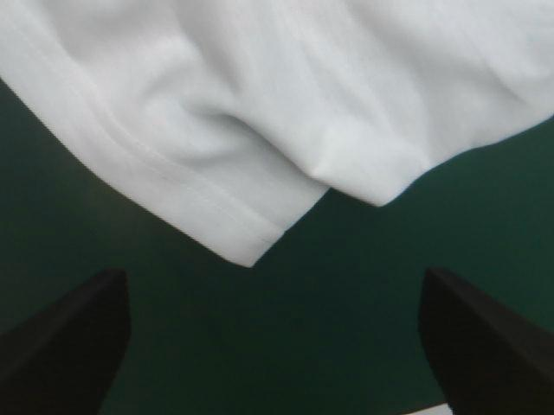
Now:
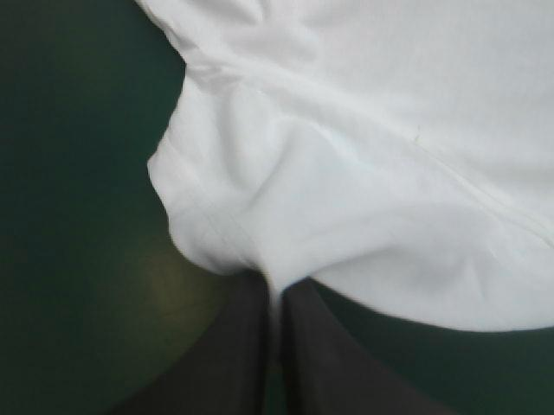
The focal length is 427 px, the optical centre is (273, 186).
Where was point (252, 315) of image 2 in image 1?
on the gripper
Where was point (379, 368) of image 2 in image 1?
on the gripper
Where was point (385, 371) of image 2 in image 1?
on the gripper
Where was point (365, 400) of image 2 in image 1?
on the gripper
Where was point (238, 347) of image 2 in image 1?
on the gripper
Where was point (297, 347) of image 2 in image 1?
on the gripper
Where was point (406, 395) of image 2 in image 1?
on the gripper
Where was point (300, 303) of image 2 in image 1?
on the gripper
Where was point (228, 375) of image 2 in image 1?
on the gripper
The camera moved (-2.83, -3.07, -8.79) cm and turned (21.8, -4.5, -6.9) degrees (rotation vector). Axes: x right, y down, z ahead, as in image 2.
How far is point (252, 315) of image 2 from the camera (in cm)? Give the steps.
Match in image 1: it moves with the camera, so can't triangulate
Depth by eye ≈ 9.0 cm
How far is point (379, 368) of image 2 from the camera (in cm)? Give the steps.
Match in image 1: it moves with the camera, so can't triangulate
Depth by eye ≈ 7.2 cm
